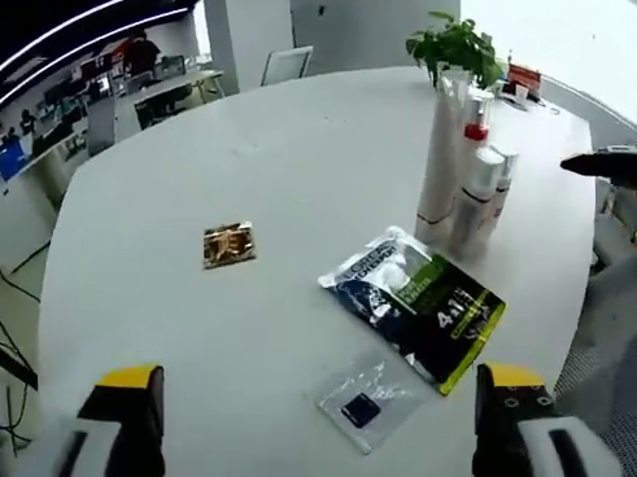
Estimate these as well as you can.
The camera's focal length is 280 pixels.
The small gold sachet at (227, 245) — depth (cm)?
31.5

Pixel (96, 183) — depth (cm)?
52.0

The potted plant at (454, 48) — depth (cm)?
69.6

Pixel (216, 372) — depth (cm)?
20.2

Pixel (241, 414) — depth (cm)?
17.6

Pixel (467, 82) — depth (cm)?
19.4

